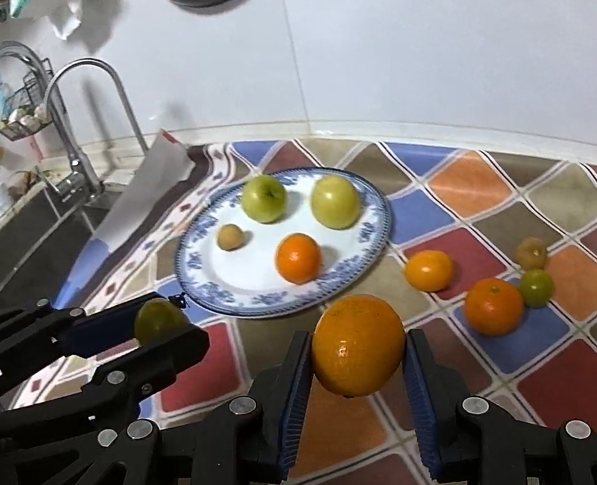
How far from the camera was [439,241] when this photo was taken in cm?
29.7

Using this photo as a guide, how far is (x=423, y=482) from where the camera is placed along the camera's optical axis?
0.156 m

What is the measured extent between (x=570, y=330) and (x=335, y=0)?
1.233 feet

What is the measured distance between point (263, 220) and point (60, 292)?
1.057 ft

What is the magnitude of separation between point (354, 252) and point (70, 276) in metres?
0.396

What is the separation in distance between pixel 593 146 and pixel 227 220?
1.360 feet

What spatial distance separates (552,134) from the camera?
0.283m

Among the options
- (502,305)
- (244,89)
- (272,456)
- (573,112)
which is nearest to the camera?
(272,456)

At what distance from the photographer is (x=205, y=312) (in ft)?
0.982

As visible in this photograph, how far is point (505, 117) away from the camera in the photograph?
30.1 cm

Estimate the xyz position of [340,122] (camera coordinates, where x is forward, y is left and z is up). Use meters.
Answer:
(0.405, -0.047, 0.146)

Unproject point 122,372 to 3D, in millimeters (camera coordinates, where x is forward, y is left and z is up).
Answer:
(112, 67, -47)

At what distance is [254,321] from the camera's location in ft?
0.920

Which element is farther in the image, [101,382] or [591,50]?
[591,50]

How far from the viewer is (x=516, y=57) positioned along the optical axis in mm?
254

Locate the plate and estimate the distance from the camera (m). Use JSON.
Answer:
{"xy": [372, 217], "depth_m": 0.329}

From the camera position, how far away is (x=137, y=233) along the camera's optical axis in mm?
441

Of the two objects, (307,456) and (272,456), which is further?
(307,456)

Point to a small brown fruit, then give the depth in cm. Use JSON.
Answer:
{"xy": [230, 235], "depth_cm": 34.5}
